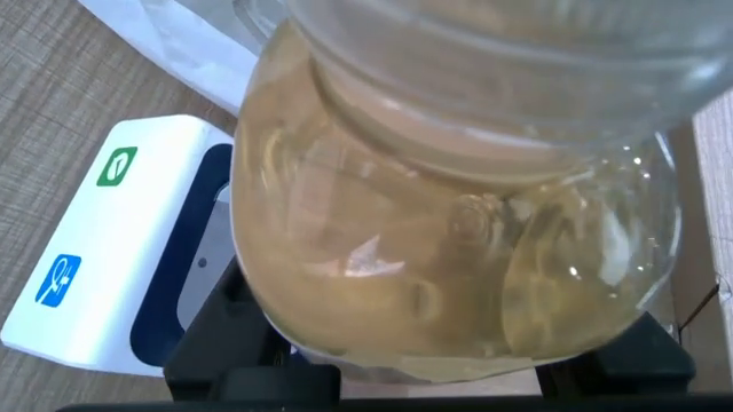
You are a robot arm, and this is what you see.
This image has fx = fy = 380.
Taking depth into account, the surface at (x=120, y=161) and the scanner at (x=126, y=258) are 37 mm apart.
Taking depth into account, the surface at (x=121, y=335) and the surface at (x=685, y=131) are 331 mm apart.
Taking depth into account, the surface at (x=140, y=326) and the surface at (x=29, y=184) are 73 mm apart.
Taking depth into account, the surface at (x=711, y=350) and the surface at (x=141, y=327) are 284 mm apart.
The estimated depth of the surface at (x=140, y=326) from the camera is 111 mm.
